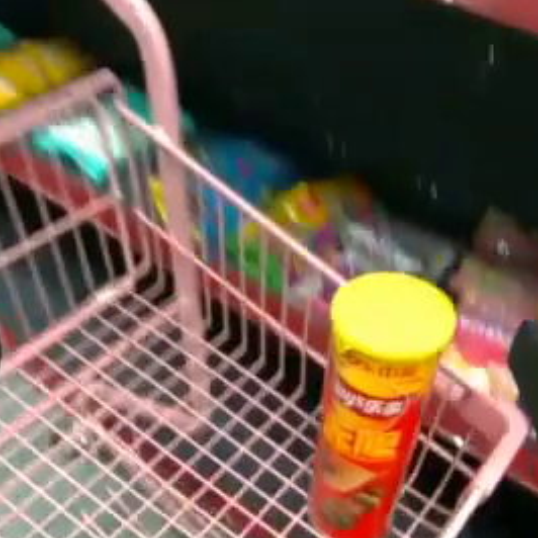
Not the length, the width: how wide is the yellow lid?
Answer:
6.7 centimetres
